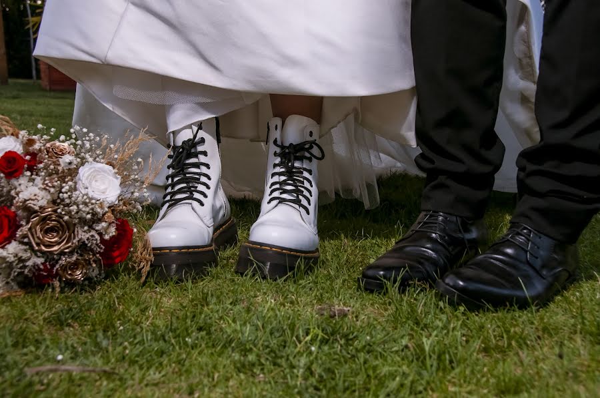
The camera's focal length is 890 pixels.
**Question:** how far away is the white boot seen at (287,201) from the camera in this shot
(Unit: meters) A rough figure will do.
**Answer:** 1.31 m, roughly.

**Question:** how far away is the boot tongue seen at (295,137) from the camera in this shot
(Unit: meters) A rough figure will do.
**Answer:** 1.36 m, roughly.

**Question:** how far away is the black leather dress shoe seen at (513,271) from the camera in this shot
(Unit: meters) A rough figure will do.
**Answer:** 1.16 m, roughly.

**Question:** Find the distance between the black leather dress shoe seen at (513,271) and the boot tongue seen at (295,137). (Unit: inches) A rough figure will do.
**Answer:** My estimate is 16 in.

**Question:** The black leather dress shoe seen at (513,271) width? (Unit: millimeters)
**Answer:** Roughly 95 mm.

